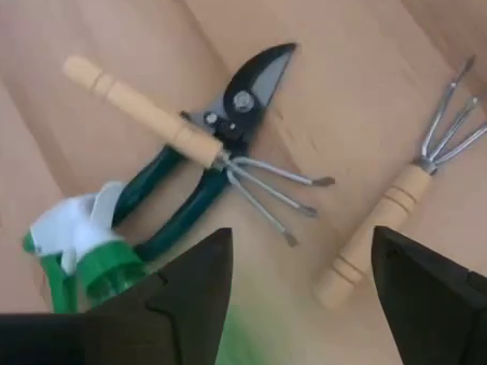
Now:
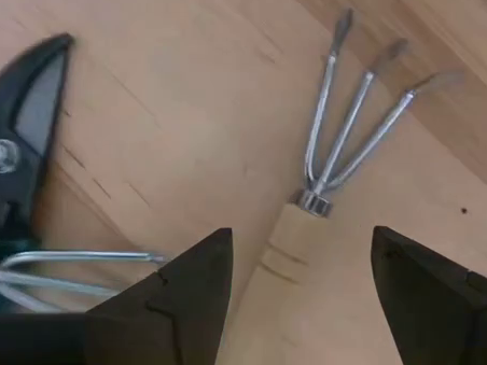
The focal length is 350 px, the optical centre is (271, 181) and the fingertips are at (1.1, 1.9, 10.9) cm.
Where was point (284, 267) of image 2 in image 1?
[403, 199]
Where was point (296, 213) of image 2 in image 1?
[415, 170]
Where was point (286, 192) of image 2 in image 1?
[408, 158]
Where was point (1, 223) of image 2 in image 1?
[236, 138]
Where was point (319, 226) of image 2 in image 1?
[429, 181]
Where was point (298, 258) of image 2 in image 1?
[413, 195]
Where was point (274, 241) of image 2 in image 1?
[396, 184]
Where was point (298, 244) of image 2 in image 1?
[414, 188]
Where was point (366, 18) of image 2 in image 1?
[478, 65]
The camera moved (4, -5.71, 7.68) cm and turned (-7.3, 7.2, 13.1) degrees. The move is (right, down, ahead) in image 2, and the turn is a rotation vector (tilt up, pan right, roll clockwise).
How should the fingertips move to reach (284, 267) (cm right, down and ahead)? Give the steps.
Match in image 1: (403, 199)
Lens distortion: small
With the camera's turn undone = (403, 199) rotated by (7.3, -7.2, -13.1) degrees = (351, 130)
Shift in y = 130 − 267 = -137 px
Pixels from centre = 130 − 181 = -51 px
Depth = (focal length × move down − pixels from centre × move ahead) ÷ shift = (350 × (-5.71) − (-51) × 7.68) ÷ (-137) = (-1998.5 − (-391.68)) ÷ (-137) = -1606.82 ÷ (-137) = 11.7 cm
Right of the camera = (x − centre x) × depth ÷ focal length = (284 − 271) × 11.7 ÷ 350 = 0.4 cm
Down from the camera = (y − centre y) × depth ÷ focal length = (267 − 181) × 11.7 ÷ 350 = 2.9 cm
Offset = (right, down, depth) − fingertips = (0.4, 2.9, 11.7) − (1.1, 1.9, 10.9) = (-0.7, 1.0, 0.8) cm
Between the fingers? maybe
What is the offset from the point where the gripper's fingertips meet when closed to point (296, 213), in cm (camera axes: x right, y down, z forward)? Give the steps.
Match in image 1: (415, 170)
Lens distortion: small
With the camera's turn undone = (415, 170) rotated by (7.3, -7.2, -13.1) degrees = (357, 100)
Shift in y = 100 − 213 = -113 px
Pixels from centre = 100 − 181 = -81 px
Depth = (focal length × move down − pixels from centre × move ahead) ÷ shift = (350 × (-5.71) − (-81) × 7.68) ÷ (-113) = (-1998.5 − (-622.08)) ÷ (-113) = -1376.42 ÷ (-113) = 12.2 cm
Right of the camera = (x − centre x) × depth ÷ focal length = (296 − 271) × 12.2 ÷ 350 = 0.9 cm
Down from the camera = (y − centre y) × depth ÷ focal length = (213 − 181) × 12.2 ÷ 350 = 1.1 cm
Offset = (right, down, depth) − fingertips = (0.9, 1.1, 12.2) − (1.1, 1.9, 10.9) = (-0.2, -0.8, 1.3) cm
Between the fingers? maybe
